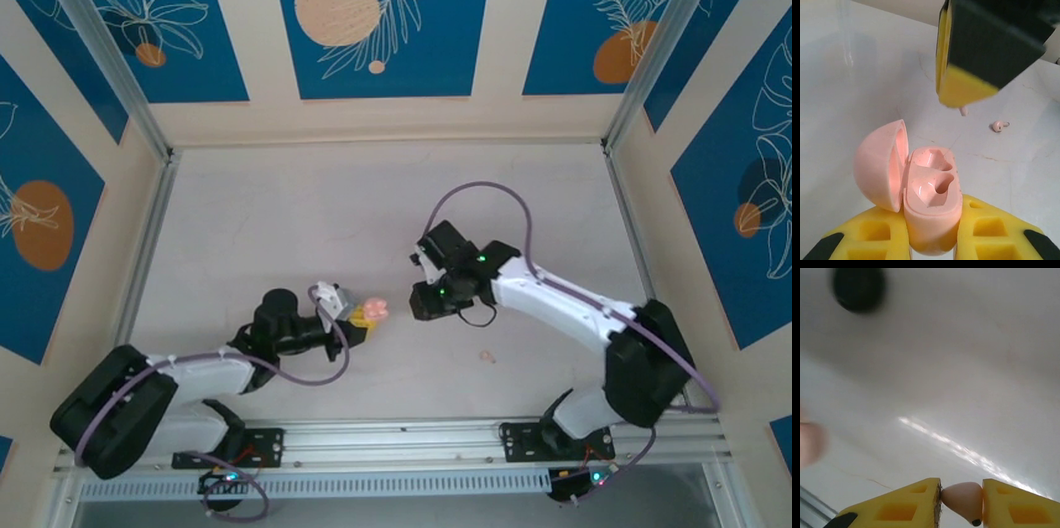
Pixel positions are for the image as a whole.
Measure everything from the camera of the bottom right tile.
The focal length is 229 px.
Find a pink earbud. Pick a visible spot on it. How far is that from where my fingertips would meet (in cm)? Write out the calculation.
Where the fingertips would meet: at (962, 489), depth ≈ 9.4 cm
Pink earbud: at (960, 495), depth ≈ 8.2 cm
Forward = object depth - fingertip depth = 8.2 - 9.4 = -1.2 cm
Right of the fingertips ≈ -0.1 cm
Down from the fingertips ≈ -0.2 cm
Distance = √(forward² + right² + down²) = √((-1.2)² + (-0.1)² + (-0.2)²) = 1.2 cm
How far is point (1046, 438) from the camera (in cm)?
17.6
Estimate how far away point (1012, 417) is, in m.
0.182
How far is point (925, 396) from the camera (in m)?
0.203
